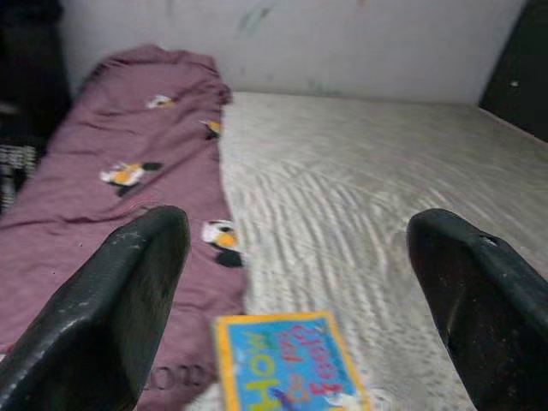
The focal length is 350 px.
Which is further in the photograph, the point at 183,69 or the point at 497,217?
the point at 183,69

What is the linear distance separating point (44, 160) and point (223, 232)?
0.500 metres

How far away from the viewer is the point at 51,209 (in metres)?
0.660

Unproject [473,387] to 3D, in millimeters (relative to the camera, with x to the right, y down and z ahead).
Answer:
(41, 37, 72)

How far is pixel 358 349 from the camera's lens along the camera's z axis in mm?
507

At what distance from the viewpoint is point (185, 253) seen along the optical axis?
4.09 inches

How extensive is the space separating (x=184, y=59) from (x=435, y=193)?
98.5 centimetres

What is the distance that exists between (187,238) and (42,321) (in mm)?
49

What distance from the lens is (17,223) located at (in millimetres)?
624

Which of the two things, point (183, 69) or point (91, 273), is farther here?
point (183, 69)

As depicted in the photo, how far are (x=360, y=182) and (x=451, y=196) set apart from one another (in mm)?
241

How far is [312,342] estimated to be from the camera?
0.495 metres

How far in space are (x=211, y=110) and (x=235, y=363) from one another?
0.868 m

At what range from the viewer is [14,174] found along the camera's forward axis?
1.027 meters

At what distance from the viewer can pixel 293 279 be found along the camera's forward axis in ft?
1.979

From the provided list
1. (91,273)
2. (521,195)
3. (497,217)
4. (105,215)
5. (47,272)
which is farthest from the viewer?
(521,195)

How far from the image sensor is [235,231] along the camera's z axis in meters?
0.691

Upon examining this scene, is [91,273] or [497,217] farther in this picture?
[497,217]

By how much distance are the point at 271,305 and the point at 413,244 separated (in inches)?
18.94

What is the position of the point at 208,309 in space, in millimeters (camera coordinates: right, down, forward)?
(-97, 147, 500)

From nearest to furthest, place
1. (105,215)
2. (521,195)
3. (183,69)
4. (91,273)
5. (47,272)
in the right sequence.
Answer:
(91,273)
(47,272)
(105,215)
(521,195)
(183,69)

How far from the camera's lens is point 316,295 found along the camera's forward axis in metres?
0.580

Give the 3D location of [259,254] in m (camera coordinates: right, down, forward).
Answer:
(-0.033, 0.088, 0.644)
